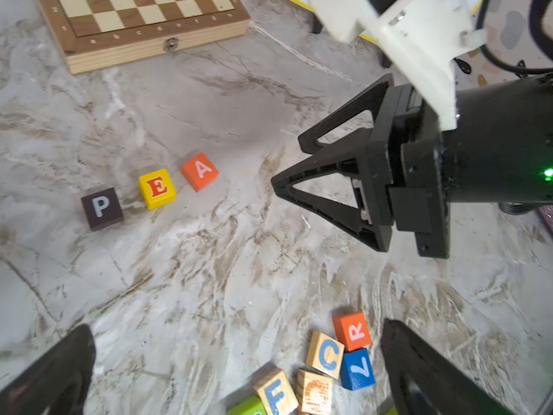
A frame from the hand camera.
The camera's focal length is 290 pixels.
The gap between the jaw tips and the block is about 8.8 in.
